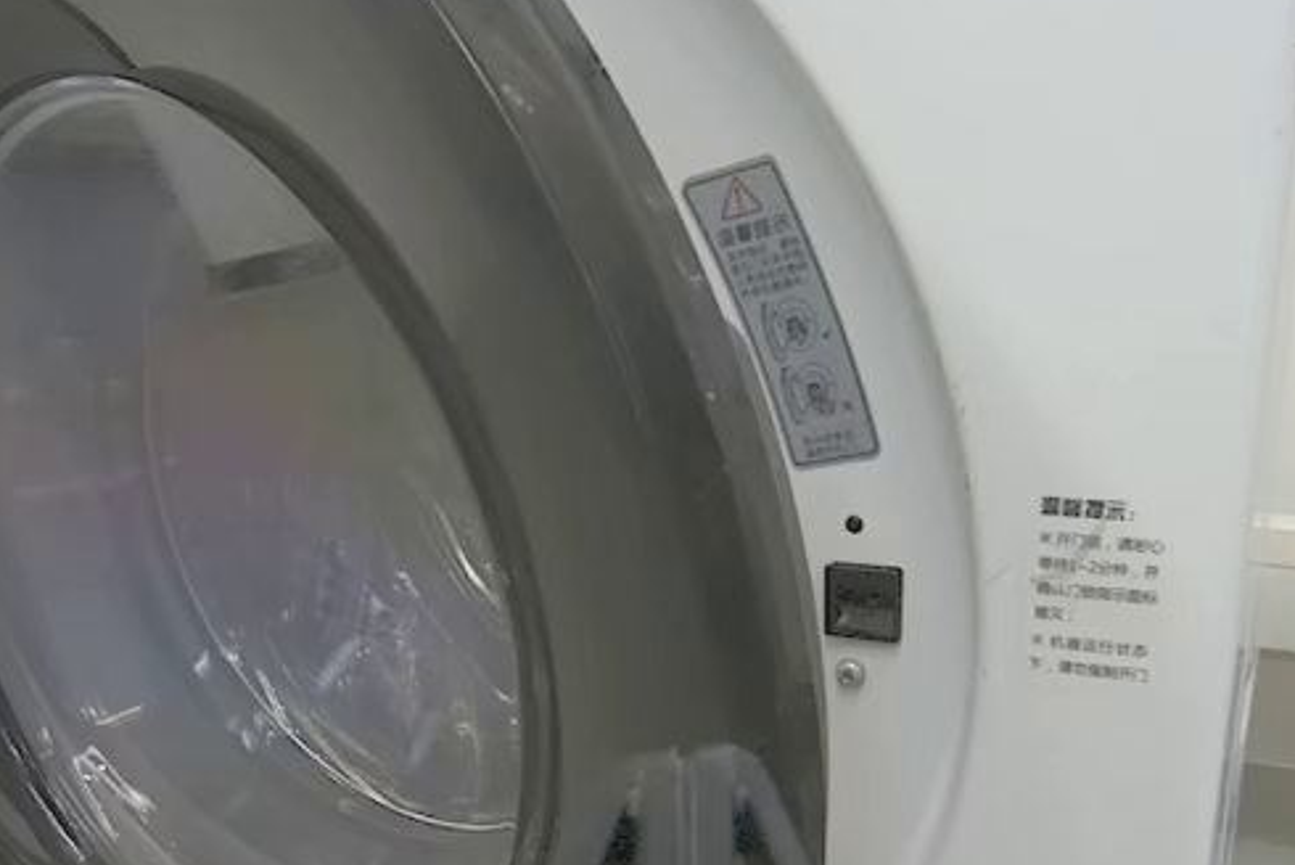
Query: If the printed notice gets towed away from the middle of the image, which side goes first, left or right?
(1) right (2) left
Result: (1)
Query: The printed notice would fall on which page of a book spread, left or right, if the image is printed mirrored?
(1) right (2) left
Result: (2)
